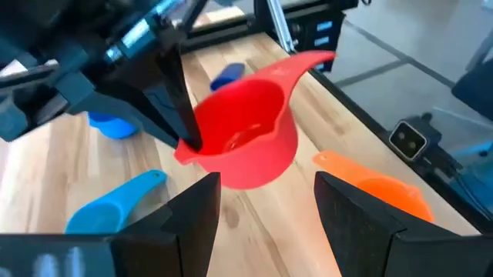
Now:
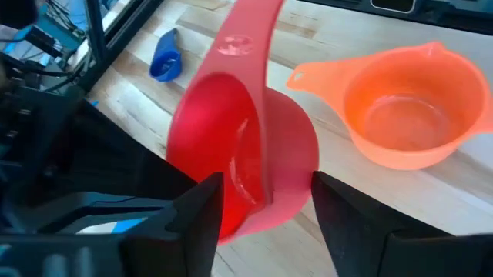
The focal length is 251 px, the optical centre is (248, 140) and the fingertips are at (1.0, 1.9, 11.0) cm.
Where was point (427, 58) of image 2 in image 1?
[408, 196]
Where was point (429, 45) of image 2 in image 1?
[413, 187]
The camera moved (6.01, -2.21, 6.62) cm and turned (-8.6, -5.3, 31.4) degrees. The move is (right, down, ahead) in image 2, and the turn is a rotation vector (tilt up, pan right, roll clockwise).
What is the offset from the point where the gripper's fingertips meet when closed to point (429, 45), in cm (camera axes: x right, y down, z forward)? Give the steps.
In image 1: (413, 187)
Lens distortion: small, but the shift is too small to rely on once the turn is undone
Depth by eye ≈ 17.5 cm
Right of the camera ≈ 12.9 cm
Down from the camera ≈ -6.8 cm
Offset = (right, down, depth) - fingertips = (12.9, -6.8, 17.5) - (1.0, 1.9, 11.0) = (11.9, -8.7, 6.5) cm
Is that point where the fingertips would close? no
